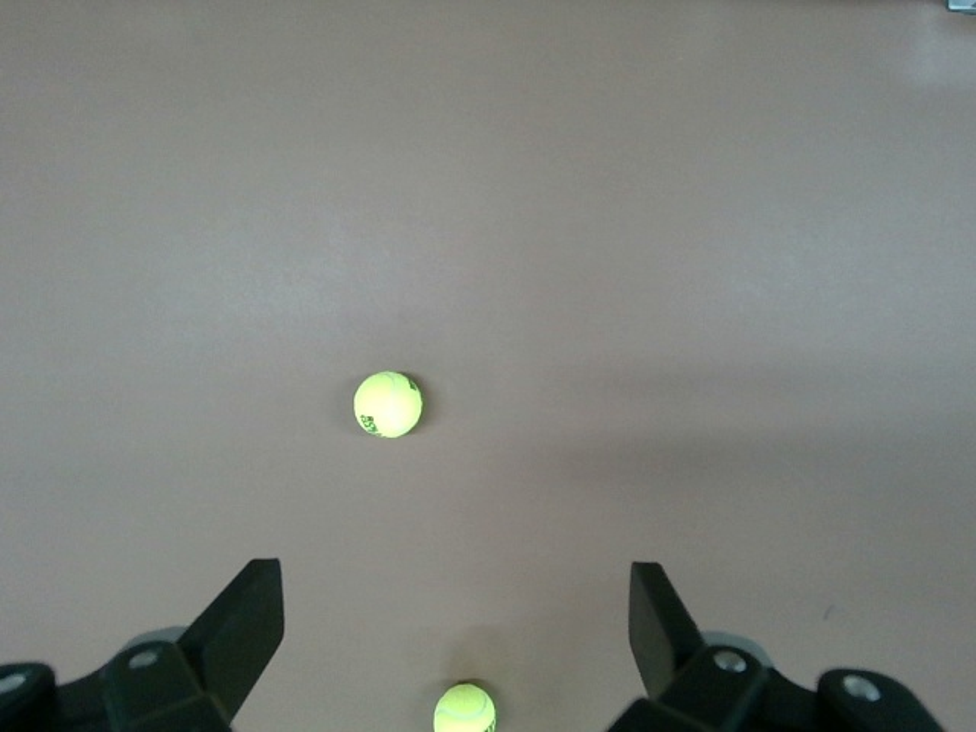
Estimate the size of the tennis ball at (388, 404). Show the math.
True size ≈ 6.6 cm
Opposite edges: (354, 404), (421, 404)
Size in pixels = 421 − 354 = 67 px
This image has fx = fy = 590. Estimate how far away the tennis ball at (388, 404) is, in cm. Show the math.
Distance from the camera = focal length × true size / size in pixels = 590 × 6.6 / 67 = 58.1 cm
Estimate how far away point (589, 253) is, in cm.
62.7
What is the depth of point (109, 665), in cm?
10.6
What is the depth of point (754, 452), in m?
0.647
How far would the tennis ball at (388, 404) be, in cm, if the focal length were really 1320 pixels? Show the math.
Distance from the camera = focal length × true size / size in pixels = 1320 × 6.6 / 67 = 130.0 cm
